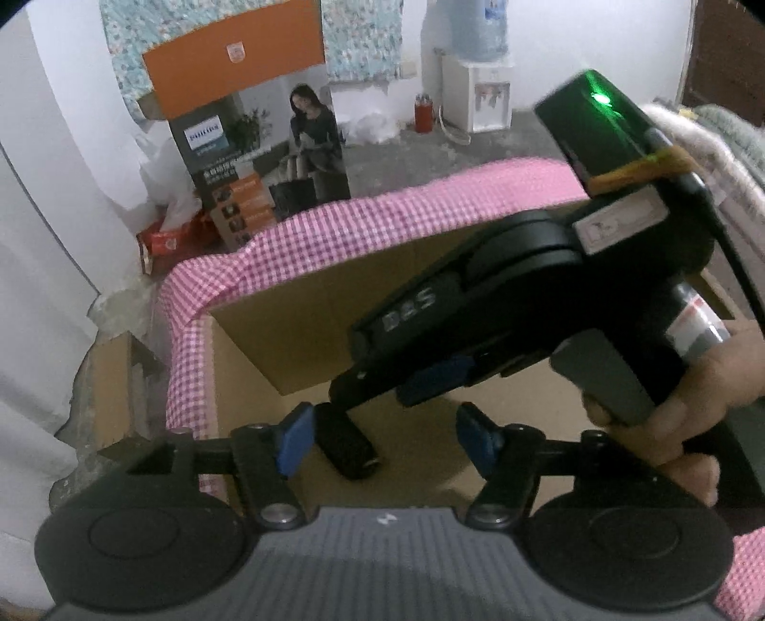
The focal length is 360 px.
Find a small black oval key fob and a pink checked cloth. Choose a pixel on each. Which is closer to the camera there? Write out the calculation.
Small black oval key fob: pixel (348, 444), depth ≈ 22.6 cm
Pink checked cloth: pixel (335, 230), depth ≈ 36.4 cm
Compare the depths: 22.6 < 36.4
Closer: small black oval key fob
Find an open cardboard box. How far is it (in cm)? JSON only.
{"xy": [306, 330], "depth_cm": 22.5}
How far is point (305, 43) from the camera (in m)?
0.674
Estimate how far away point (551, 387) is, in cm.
25.2
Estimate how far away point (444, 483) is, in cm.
21.9
